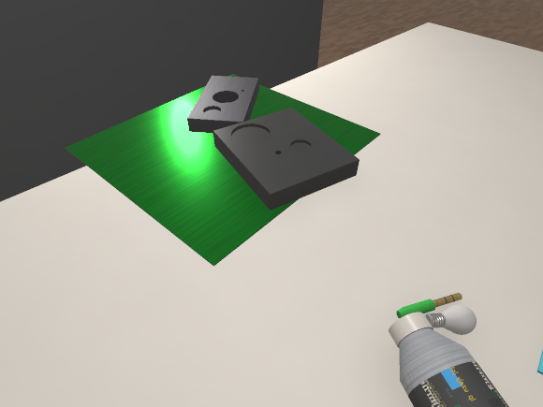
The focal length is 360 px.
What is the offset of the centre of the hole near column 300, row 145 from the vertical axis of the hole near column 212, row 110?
Roughly 15.7 cm
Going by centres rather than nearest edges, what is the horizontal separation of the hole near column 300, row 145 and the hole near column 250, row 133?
Roughly 7.0 cm
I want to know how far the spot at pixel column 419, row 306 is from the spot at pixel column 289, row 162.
Roughly 21.6 cm
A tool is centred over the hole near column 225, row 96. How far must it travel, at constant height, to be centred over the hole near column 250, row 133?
Roughly 12.0 cm
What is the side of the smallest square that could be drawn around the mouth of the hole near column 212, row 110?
Roughly 2.6 cm
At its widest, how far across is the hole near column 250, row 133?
Roughly 5.2 cm
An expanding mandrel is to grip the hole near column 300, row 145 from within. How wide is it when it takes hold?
Roughly 2.7 cm
